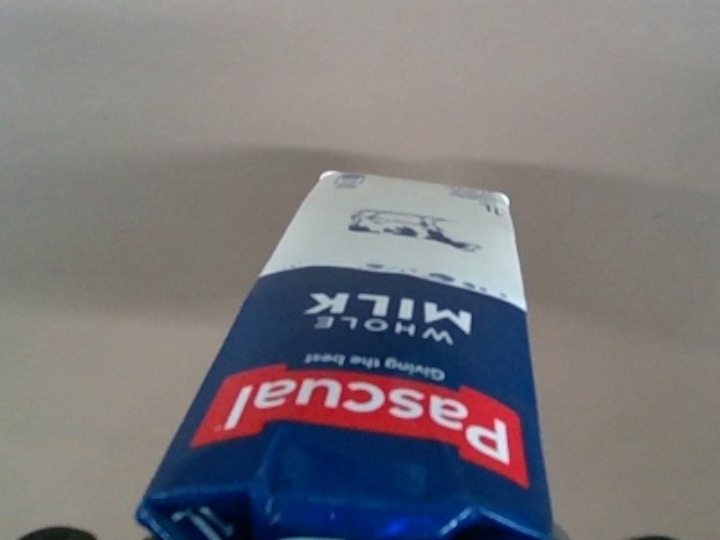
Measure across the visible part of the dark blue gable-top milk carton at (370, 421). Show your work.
Physical size ≈ 5.8 cm
Opposite edges: (184, 421), (537, 421)
Apparent size = 537 - 184 = 353 px
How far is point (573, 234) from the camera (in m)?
0.377
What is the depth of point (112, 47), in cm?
34.4
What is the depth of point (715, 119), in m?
0.350
